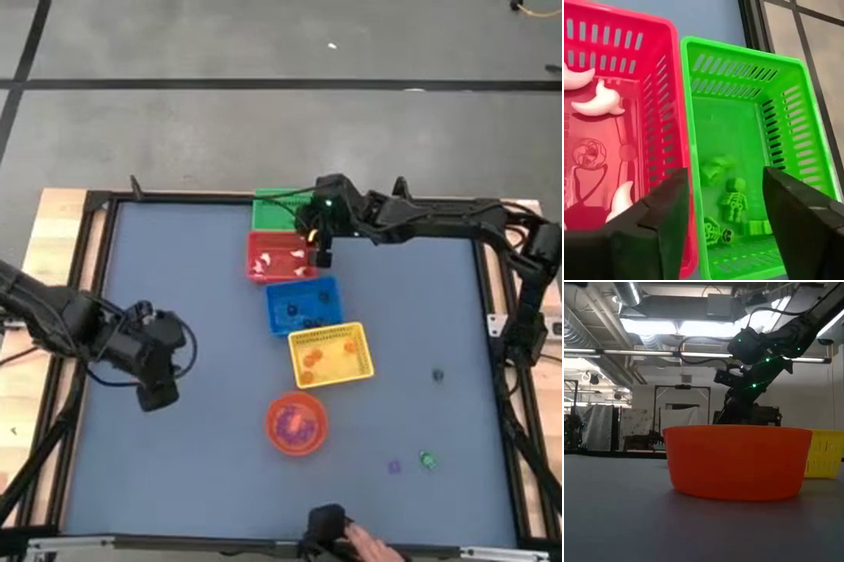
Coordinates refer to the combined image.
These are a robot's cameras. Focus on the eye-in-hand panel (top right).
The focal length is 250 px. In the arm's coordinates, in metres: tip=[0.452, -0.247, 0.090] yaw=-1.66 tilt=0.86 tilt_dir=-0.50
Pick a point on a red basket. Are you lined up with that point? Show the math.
Red basket: pixel (568, 133)
Spot straight below the gripper: (694, 195)
Error right in the image ≈ -0.069 m
Error up in the image ≈ 0.045 m
Image right, in the arm's axes = (cos(yaw), sin(yaw)) = (cos(-1.66), sin(-1.66)) = (-0.089, -0.996)
Image up, in the arm's axes = (-sin(yaw), cos(yaw)) = (0.996, -0.089)
Move = error right × image right + error up × image up = -0.069 × (-0.089, -0.996) + 0.045 × (0.996, -0.089) = (0.051, 0.065) m
Goal = tip + move = (0.452, -0.247) + (0.051, 0.065) = (0.503, -0.182) m
Length of the move = √(0.051² + 0.065²) = 0.083 m
Lined up (within 0.02 m)? 0.083 ≥ 0.02, so no
